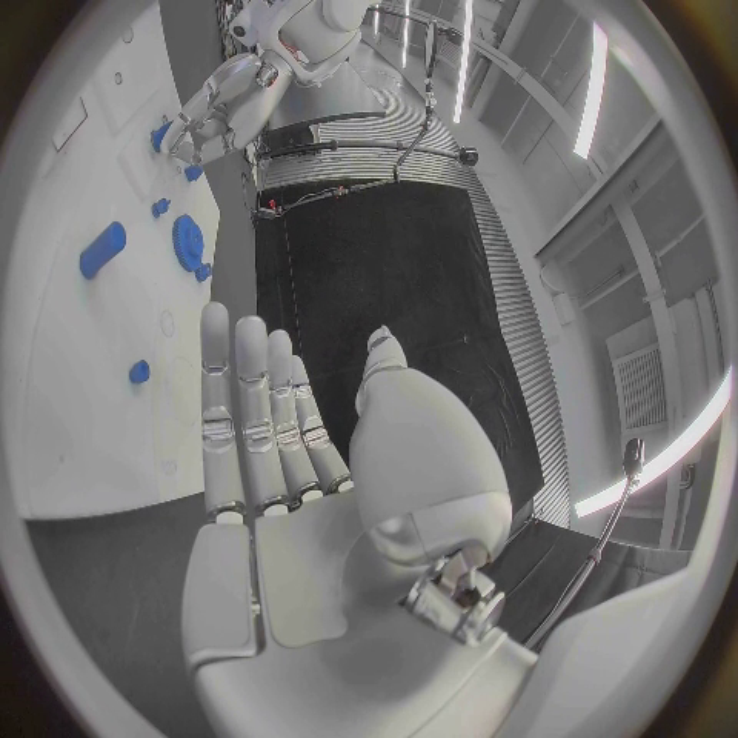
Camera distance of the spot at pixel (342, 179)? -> Around 0.902 meters
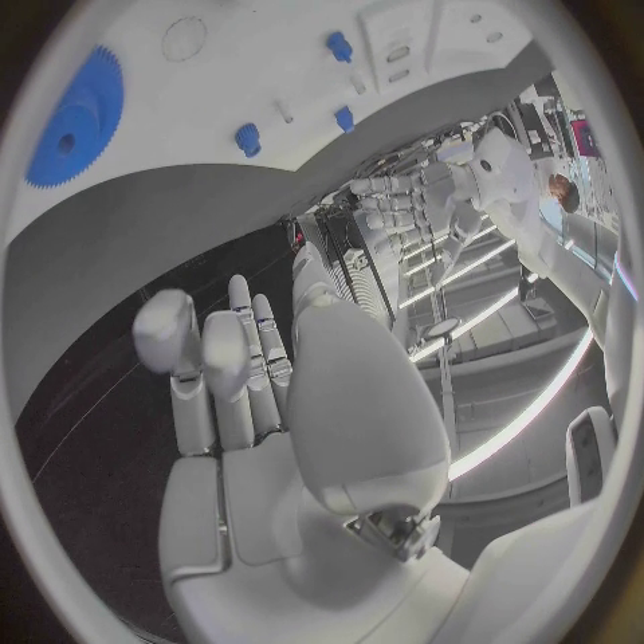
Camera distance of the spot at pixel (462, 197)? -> Around 0.188 meters
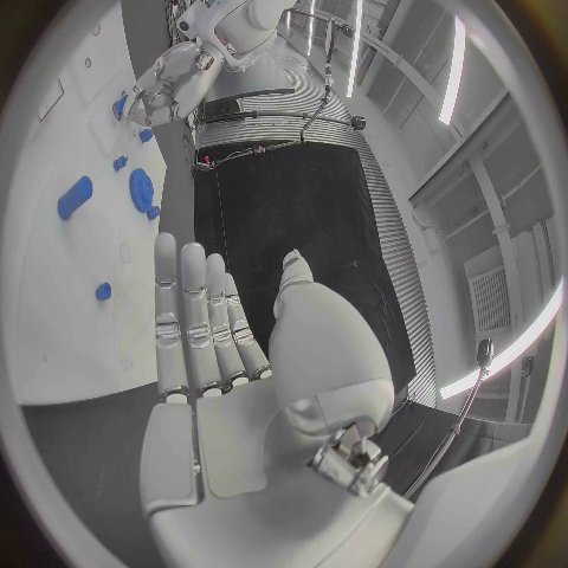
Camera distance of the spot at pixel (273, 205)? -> Around 0.969 meters
